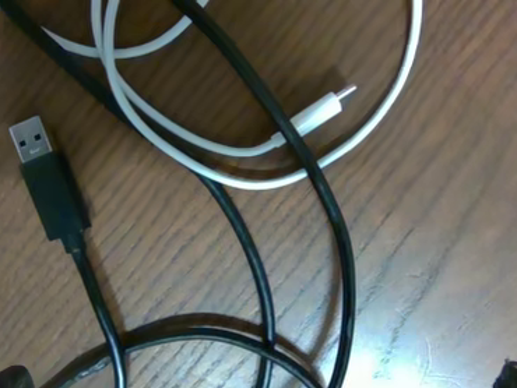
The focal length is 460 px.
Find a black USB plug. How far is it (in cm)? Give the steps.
Location: (56, 196)
Edges: (26, 121), (77, 249)
Size in the image = sqrt((77 - 26)^2 + (249 - 121)^2) = 138 px
Real size ≈ 4.5 cm
Depth = focal length * real size / size in the image = 460 * 4.5 / 138 = 15.0 cm
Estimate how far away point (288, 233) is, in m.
0.162
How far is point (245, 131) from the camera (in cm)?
15.4
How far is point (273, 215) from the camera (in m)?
0.160
